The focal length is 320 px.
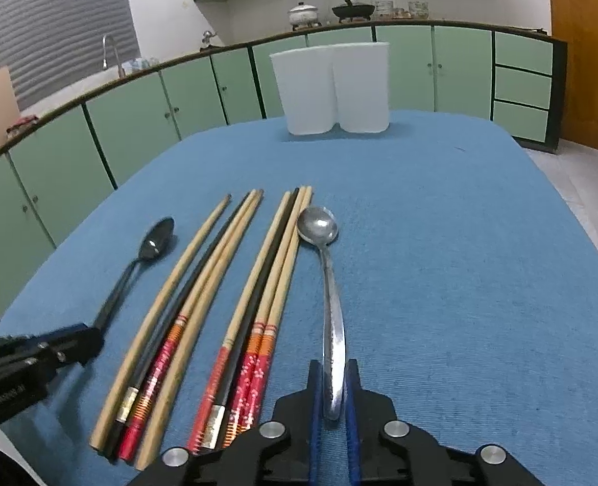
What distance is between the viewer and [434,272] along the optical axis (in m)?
0.168

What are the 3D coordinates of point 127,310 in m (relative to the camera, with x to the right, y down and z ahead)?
(-0.122, 0.043, 0.195)

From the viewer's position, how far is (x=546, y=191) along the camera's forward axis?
22.4 cm

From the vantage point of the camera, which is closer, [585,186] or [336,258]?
[336,258]

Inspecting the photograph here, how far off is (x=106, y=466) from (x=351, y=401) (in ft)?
0.425

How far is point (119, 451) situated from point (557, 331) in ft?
0.762

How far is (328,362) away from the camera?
13.2 cm

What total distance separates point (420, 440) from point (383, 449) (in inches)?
0.40

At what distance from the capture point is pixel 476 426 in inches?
3.68

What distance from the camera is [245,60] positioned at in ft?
6.742

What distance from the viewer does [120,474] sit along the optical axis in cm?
10.1

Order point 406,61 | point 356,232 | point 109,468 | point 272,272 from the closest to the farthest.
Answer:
point 109,468 → point 272,272 → point 356,232 → point 406,61

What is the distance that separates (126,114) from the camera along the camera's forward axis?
1.349 m

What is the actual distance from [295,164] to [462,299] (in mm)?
237

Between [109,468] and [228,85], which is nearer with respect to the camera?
[109,468]

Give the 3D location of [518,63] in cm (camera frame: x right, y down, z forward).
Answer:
(121.8, -113.3, 128.5)

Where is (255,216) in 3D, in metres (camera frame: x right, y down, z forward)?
(-0.036, -0.022, 0.257)

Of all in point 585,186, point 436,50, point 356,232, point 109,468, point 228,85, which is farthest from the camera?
point 228,85

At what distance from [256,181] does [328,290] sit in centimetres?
18.6

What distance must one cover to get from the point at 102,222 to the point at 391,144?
0.368 m

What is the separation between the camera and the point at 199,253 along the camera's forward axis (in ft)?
0.757

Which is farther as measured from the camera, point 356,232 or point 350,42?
point 350,42

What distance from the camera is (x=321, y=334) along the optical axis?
5.85 inches
